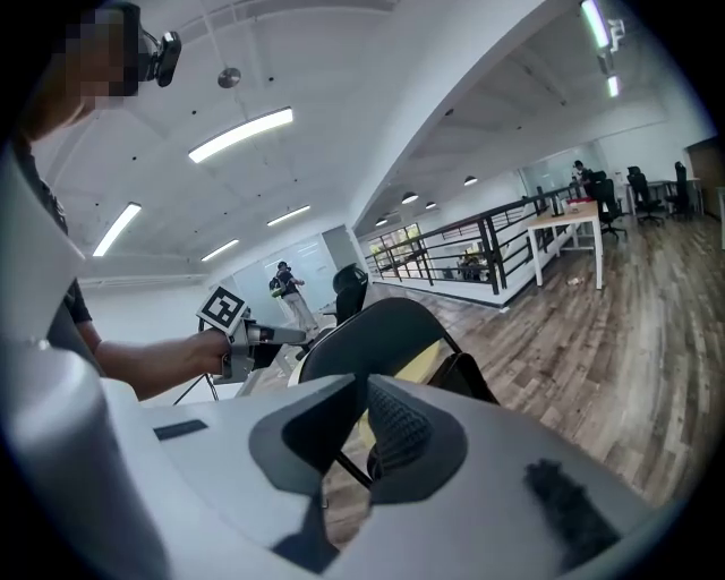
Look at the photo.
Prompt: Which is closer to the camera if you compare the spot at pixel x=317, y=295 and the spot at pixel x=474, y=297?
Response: spot at pixel x=474, y=297

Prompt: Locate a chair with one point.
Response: x=373, y=329

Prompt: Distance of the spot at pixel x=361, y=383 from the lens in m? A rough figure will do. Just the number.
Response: 0.4

